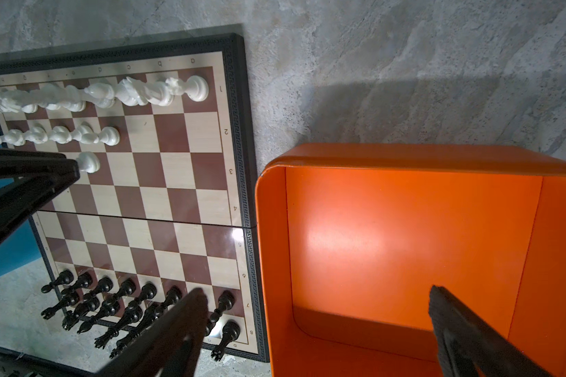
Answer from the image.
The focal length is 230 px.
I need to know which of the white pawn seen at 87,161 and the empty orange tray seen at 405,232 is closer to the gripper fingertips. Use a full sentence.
The fingertips lie closer to one of the white pawn seen at 87,161 and the empty orange tray seen at 405,232: the empty orange tray.

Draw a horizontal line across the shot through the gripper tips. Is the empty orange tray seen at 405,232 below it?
No.

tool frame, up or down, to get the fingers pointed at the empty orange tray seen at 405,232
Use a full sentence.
To aim directly at the empty orange tray seen at 405,232, the end effector must shift, in its own frame, down.

